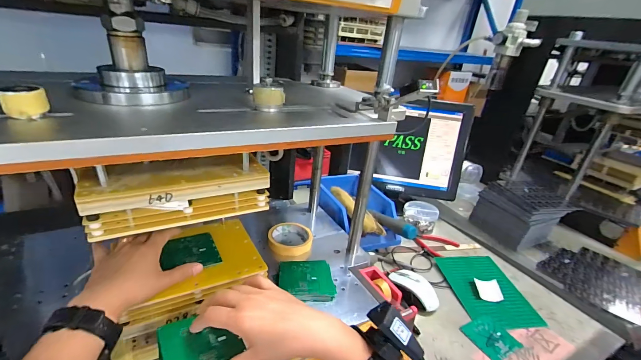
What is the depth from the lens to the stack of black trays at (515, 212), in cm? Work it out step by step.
Edge pixels: (481, 190), (548, 237)
Real size across the line of sight ≈ 25.9 cm
Size in pixels = sqrt((548 - 481)^2 + (237 - 190)^2) = 82 px
Focal length ≈ 310 px
Depth = focal length * real size / size in pixels = 310 * 25.9 / 82 = 97.9 cm
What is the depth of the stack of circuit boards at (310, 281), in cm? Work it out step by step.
Edge pixels: (276, 281), (333, 281)
Real size across the line of sight ≈ 10.2 cm
Size in pixels = 333 - 276 = 57 px
Depth = focal length * real size / size in pixels = 310 * 10.2 / 57 = 55.5 cm
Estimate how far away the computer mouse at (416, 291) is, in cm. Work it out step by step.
Edge pixels: (395, 271), (437, 310)
Real size across the line of sight ≈ 12.2 cm
Size in pixels = sqrt((437 - 395)^2 + (310 - 271)^2) = 57 px
Depth = focal length * real size / size in pixels = 310 * 12.2 / 57 = 66.4 cm
